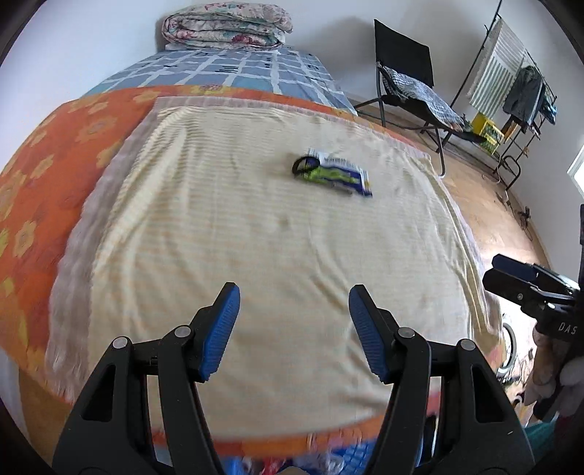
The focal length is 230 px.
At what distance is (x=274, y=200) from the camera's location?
25.5 cm

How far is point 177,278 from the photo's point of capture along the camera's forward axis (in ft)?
0.57

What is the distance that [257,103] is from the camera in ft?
1.28

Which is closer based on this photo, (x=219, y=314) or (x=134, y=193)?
(x=219, y=314)

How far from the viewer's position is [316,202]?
271mm

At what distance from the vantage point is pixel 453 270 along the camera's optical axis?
0.28m

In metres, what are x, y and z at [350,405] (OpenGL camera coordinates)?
(0.051, -0.155, -0.150)

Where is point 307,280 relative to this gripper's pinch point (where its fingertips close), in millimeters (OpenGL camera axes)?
(13, -12, -79)

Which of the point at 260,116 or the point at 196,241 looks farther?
the point at 260,116

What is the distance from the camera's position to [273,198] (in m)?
0.26

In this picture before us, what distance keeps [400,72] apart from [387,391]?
163.6 centimetres

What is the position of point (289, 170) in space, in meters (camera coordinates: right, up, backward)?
(-0.005, 0.080, -0.293)

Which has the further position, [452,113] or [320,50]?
[320,50]

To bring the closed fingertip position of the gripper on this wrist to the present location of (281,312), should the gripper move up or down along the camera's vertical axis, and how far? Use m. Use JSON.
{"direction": "down", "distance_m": 0.035}

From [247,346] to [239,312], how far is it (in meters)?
0.03

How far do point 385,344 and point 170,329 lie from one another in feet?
0.52

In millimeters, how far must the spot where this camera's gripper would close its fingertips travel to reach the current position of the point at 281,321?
66

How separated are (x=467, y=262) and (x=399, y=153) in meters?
0.27

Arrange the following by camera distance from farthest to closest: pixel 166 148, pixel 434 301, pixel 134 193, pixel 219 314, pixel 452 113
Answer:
pixel 452 113
pixel 166 148
pixel 434 301
pixel 134 193
pixel 219 314

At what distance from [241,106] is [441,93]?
1.98 meters

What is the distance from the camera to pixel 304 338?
0.583ft

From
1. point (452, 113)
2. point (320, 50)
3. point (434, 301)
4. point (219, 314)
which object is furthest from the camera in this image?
point (320, 50)

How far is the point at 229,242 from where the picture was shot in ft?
0.69

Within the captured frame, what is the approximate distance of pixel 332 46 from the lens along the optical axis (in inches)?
49.05

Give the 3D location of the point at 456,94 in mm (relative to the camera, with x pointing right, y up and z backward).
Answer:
(1458, 1220, -1333)

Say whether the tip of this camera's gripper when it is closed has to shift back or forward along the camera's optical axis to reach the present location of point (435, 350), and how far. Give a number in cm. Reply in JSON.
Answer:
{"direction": "back", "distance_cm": 6.7}

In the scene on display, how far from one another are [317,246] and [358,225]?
0.07m
